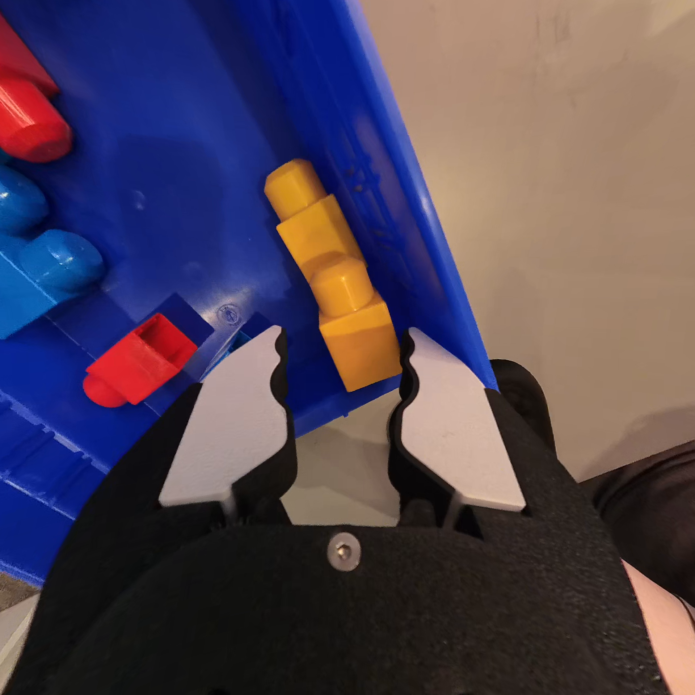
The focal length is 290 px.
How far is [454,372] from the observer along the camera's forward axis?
0.099 metres

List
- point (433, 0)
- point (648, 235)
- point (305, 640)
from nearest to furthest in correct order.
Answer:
point (305, 640) → point (433, 0) → point (648, 235)

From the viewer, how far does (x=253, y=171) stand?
6.04 inches

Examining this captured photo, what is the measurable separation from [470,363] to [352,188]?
8.0 centimetres

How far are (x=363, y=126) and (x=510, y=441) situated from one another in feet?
0.300

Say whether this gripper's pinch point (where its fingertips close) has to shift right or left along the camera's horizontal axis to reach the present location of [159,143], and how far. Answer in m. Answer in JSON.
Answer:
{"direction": "left", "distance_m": 0.092}

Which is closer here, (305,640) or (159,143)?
(305,640)

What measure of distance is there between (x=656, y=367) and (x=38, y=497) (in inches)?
16.51

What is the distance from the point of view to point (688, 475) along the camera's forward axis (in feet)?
1.035

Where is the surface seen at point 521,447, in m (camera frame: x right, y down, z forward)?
(0.044, 0.025, 0.073)

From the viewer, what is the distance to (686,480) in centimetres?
31.4

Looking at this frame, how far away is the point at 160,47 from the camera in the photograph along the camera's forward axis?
13.0 cm

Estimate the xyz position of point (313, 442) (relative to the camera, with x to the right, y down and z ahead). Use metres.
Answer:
(-0.029, 0.080, 0.243)

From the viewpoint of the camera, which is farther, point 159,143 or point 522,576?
point 159,143

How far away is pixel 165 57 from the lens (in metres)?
0.131

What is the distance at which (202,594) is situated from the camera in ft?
0.145

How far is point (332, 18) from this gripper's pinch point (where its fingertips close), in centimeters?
10.3

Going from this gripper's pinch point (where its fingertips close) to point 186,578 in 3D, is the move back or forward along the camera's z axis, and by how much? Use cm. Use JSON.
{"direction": "back", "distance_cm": 9.9}

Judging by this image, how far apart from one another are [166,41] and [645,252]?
29.7cm

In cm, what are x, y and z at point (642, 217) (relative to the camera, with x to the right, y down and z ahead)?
(18.8, -8.3, 18.6)

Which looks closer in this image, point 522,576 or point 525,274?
point 522,576

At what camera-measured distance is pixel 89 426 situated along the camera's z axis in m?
0.169

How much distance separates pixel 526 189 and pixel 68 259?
0.807ft

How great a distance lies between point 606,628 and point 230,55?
0.714ft

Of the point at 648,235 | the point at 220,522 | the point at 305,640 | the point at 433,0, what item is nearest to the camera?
the point at 305,640

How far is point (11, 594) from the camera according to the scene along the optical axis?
4.753ft

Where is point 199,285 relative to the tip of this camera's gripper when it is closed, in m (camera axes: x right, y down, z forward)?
(-0.089, -0.030, 0.031)
